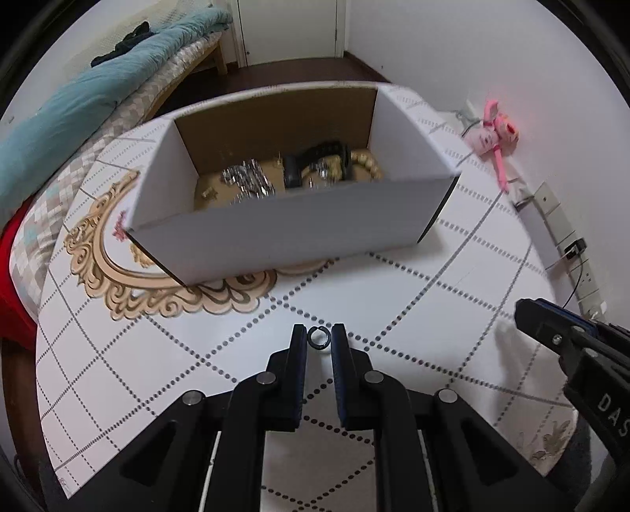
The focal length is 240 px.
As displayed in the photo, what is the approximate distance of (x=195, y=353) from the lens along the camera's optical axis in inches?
5.27

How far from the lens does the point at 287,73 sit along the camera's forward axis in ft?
4.33

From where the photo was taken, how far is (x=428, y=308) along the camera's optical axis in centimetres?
14.8

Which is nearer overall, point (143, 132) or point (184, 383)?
point (184, 383)

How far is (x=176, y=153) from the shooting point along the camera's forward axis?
5.96 inches

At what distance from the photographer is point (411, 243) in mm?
167

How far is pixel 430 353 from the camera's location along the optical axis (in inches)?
5.30

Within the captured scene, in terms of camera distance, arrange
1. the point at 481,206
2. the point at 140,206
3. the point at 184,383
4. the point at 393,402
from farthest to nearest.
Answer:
the point at 481,206 → the point at 184,383 → the point at 140,206 → the point at 393,402

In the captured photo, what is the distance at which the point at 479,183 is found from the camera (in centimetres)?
20.4

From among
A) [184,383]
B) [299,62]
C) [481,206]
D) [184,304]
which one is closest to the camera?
[184,383]

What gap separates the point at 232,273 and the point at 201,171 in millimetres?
117

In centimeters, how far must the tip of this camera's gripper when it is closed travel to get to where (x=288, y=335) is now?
2.1

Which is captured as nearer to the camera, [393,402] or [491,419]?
[393,402]

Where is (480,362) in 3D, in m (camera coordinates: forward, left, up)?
(0.130, -0.113, -0.065)

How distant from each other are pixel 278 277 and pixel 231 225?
57 millimetres

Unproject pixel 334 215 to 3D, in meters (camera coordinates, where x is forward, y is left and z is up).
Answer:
(0.120, -0.008, 0.026)

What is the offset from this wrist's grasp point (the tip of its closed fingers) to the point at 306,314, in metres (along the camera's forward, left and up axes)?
(0.017, 0.007, 0.006)

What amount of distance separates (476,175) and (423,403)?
0.25 m

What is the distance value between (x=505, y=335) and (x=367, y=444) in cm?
12.6

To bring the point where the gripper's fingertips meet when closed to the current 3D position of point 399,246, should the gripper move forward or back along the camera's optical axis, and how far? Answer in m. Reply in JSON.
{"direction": "forward", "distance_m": 0.036}

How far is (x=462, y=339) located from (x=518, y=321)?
0.04 m

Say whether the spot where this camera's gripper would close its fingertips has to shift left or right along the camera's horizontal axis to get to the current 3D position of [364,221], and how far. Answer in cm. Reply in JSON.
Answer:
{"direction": "right", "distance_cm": 2.6}

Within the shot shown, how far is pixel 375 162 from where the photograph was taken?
203 millimetres

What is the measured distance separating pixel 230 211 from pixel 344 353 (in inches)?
3.02

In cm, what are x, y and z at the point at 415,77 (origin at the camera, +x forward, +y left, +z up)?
(86.7, -49.8, 96.7)

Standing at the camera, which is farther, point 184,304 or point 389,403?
point 184,304

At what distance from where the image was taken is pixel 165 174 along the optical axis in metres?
0.13
